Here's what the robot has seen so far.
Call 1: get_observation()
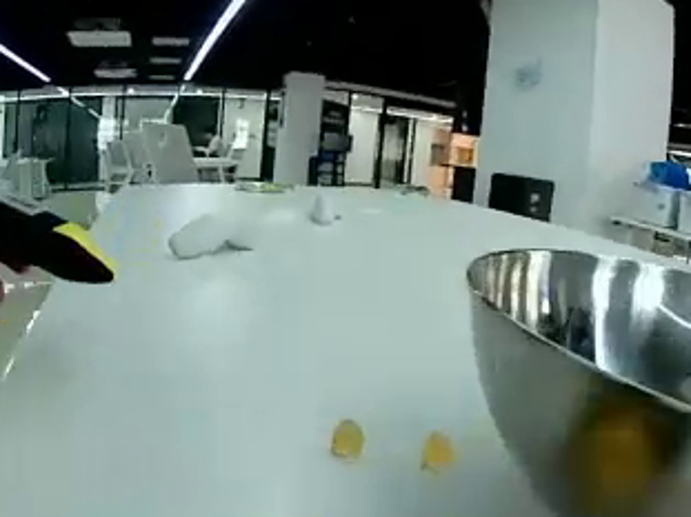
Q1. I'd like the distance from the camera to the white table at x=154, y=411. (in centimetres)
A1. 21.4

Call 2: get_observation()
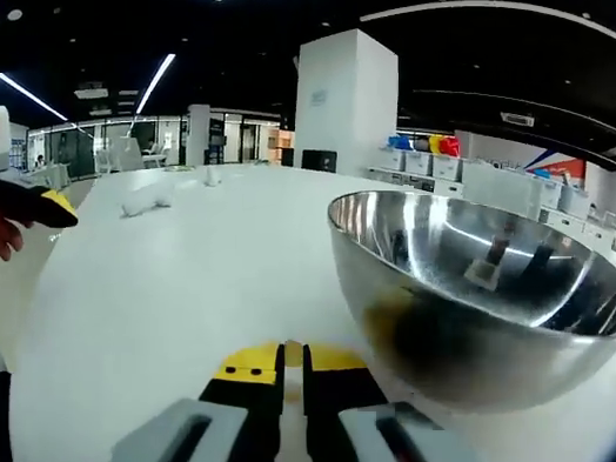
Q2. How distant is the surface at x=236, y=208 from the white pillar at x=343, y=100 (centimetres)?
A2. 277.6

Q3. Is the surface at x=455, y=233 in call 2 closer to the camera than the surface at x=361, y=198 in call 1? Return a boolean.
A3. True

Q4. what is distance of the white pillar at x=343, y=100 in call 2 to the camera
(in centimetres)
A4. 270.6

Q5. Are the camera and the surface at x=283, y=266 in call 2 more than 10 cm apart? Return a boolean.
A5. True

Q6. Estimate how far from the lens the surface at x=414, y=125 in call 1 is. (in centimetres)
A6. 592.4

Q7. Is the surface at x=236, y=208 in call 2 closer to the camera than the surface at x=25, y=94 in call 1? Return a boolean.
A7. True

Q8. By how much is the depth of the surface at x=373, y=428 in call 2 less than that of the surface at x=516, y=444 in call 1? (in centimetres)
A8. 7.3

